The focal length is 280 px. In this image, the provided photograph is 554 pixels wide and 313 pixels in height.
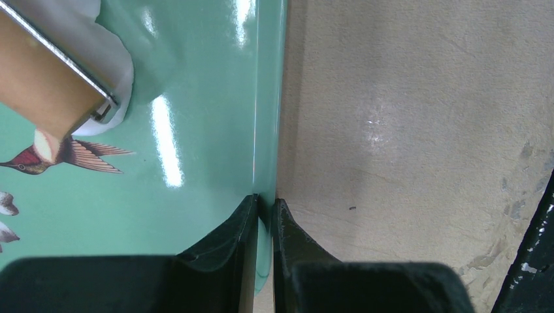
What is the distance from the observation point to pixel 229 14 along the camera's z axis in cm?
11.6

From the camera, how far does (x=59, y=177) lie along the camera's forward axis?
0.142 metres

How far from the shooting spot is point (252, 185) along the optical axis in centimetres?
14.7

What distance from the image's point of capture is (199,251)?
0.078 meters

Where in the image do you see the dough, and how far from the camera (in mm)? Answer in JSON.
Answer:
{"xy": [98, 45], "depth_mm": 113}

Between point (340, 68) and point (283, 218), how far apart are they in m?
0.072

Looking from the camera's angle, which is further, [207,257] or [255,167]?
[255,167]

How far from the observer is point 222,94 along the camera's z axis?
0.423 ft

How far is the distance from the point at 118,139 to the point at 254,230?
0.275 feet

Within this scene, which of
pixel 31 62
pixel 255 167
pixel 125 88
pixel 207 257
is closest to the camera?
pixel 207 257

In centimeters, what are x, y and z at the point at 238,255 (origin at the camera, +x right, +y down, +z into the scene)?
(-1.2, 2.7, 7.8)

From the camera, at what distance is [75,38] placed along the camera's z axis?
10.7 cm

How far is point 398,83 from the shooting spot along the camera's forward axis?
0.130 meters

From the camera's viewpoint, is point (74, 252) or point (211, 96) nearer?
point (211, 96)

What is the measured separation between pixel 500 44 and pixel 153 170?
0.173 m

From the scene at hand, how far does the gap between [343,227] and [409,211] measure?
0.038 meters

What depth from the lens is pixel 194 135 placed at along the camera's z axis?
0.136 m

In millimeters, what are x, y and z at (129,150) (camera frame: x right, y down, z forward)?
(-75, -4, 137)
